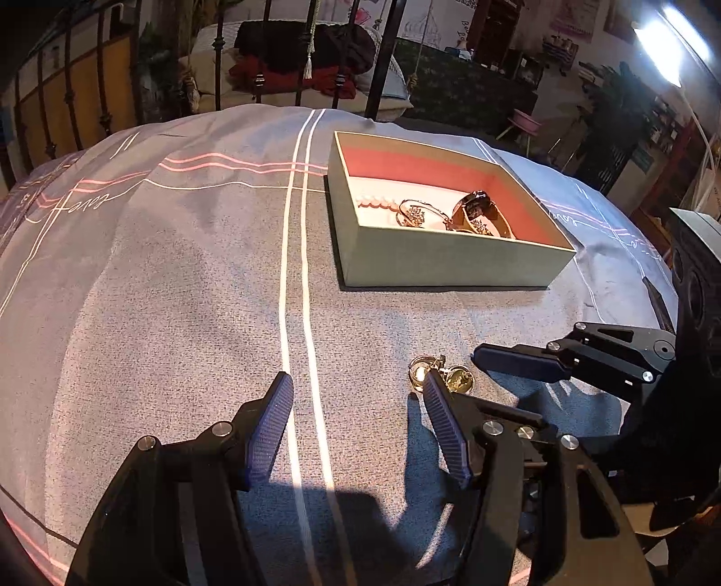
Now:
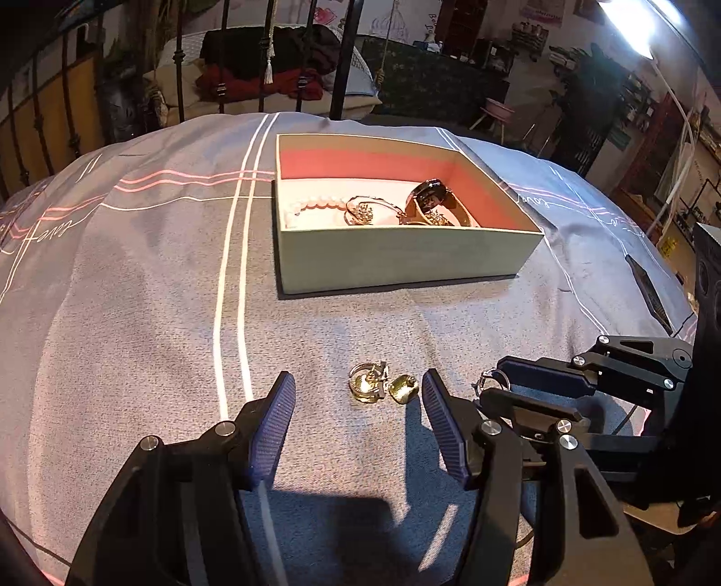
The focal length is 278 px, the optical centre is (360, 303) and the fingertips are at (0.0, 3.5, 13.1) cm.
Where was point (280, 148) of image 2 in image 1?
[339, 145]
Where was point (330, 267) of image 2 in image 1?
[394, 264]
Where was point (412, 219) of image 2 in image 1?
[460, 227]
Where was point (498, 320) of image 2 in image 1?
[532, 327]
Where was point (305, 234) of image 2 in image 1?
[372, 231]
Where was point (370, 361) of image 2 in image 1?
[428, 355]
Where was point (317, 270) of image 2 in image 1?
[382, 266]
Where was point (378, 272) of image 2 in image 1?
[431, 273]
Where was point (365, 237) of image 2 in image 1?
[422, 239]
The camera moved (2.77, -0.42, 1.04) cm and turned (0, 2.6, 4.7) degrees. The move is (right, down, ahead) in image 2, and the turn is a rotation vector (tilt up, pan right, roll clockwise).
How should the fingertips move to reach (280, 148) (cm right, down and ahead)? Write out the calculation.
Same point in image 1: (339, 145)
Lens distortion: too large to triangulate
Depth ≈ 21.6 cm
Right of the camera ≈ -7.2 cm
Down from the camera ≈ -14.1 cm
Offset = (right, down, depth) - fingertips = (-7.2, -14.1, 21.6) - (0.0, 3.5, 13.1) = (-7.2, -17.6, 8.5) cm
Is that point where the fingertips would close? no
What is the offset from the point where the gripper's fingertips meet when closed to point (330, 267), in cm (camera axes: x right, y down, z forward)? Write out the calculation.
Same point in image 1: (394, 264)
Lens distortion: small
Corrected for the turn = (394, 264) rotated by (0, -2.6, -4.7) degrees = (378, 262)
Disparity in x = 378 - 330 = 48 px
Pixels from centre = 378 - 360 = 18 px
Depth = (focal length · move right - pixels from centre · move ahead) / disparity = (278 · 2.77 - 18 · 1.04) / 48 = (770.06 - 18.72) / 48 = 751.34 / 48 = 15.7 cm
Right of the camera = (x - centre x) · depth / focal length = (330 - 360) · 15.7 / 278 = -1.7 cm
Down from the camera = (y - centre y) · depth / focal length = (267 - 303) · 15.7 / 278 = -2.0 cm
Offset = (right, down, depth) - fingertips = (-1.7, -2.0, 15.7) - (0.0, 3.5, 13.1) = (-1.7, -5.5, 2.6) cm
Is that point where the fingertips would close? no
